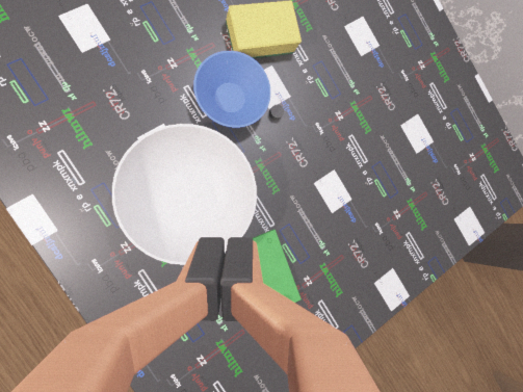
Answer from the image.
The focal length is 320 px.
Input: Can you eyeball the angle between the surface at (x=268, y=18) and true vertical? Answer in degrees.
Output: 90
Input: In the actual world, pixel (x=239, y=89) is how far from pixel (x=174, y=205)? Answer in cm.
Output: 21.3
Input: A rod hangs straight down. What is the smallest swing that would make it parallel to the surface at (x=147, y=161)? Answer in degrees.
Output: 40
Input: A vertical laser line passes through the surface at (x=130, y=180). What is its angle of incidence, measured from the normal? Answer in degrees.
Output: 57
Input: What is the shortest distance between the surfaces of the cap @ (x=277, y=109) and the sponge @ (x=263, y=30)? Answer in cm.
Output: 8.4
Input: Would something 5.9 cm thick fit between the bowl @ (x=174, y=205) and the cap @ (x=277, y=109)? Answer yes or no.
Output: yes
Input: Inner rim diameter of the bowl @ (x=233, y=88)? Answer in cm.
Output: 11.1
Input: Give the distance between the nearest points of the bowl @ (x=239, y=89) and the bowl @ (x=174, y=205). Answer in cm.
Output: 2.5
